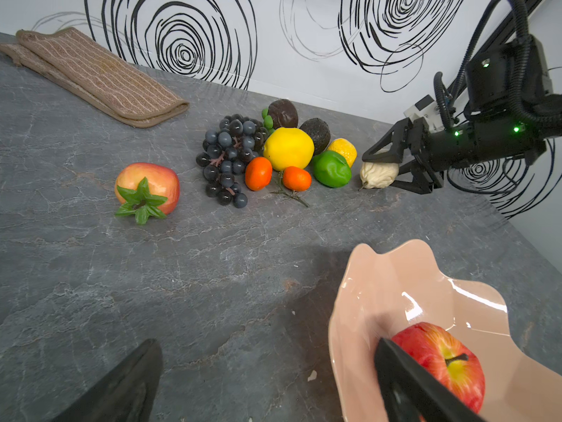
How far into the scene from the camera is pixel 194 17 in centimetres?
45.8

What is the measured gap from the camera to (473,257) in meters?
0.441

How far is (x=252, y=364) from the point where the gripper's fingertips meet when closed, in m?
0.133

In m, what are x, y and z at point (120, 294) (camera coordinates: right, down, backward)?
(-0.140, 0.068, -0.197)

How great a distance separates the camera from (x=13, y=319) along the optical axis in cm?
16.1

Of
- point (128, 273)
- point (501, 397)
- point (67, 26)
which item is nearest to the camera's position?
point (128, 273)

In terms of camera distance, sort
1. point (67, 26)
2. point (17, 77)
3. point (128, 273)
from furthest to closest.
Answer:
point (67, 26), point (17, 77), point (128, 273)

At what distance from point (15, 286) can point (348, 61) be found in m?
0.705

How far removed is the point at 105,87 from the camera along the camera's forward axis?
1.142 feet

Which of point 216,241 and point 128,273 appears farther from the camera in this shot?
point 216,241

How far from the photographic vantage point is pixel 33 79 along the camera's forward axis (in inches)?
12.41

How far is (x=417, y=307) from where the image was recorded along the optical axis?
0.286 m

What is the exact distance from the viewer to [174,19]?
1.475ft

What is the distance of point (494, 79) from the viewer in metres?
0.305

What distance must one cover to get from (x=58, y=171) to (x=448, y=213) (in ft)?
2.125

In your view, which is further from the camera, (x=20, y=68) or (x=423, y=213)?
(x=423, y=213)

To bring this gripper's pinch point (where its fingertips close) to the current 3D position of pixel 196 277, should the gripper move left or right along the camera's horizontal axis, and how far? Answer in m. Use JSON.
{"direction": "left", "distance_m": 0.079}

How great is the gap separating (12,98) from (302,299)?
0.427 meters

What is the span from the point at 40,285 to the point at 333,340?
234 mm

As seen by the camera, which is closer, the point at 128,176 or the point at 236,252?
the point at 128,176

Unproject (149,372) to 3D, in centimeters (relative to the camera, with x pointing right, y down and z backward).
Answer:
(-4.7, 5.4, -8.1)

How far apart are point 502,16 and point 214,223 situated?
88.5cm

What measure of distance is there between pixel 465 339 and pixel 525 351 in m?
0.150

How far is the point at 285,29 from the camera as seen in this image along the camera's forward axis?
0.520 m

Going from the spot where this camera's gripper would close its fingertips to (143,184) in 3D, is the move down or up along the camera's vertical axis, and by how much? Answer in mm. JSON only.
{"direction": "up", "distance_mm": 75}

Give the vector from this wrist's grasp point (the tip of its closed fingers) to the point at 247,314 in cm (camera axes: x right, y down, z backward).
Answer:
(-2.8, 4.2, -13.4)

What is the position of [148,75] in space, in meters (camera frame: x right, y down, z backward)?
(-0.249, -0.236, -0.430)
